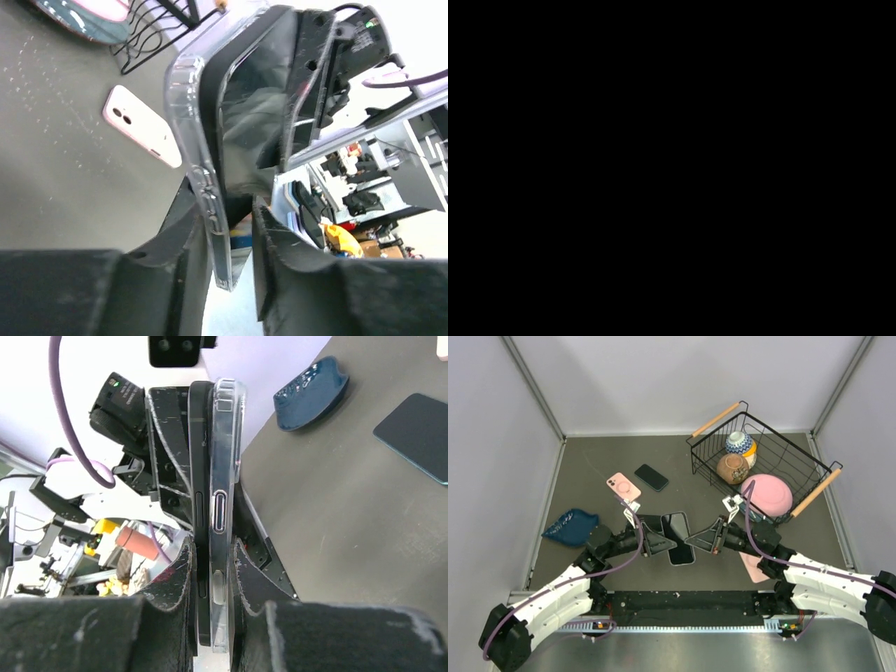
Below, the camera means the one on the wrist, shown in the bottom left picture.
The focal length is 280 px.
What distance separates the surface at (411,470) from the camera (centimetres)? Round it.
32

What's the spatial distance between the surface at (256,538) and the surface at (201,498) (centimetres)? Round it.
37

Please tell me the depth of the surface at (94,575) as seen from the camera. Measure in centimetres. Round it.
267

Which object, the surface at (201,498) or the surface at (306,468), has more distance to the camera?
surface at (306,468)

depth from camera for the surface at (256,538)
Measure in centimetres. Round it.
48

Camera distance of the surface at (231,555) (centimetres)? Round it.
12

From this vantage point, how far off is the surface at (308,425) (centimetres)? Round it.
52

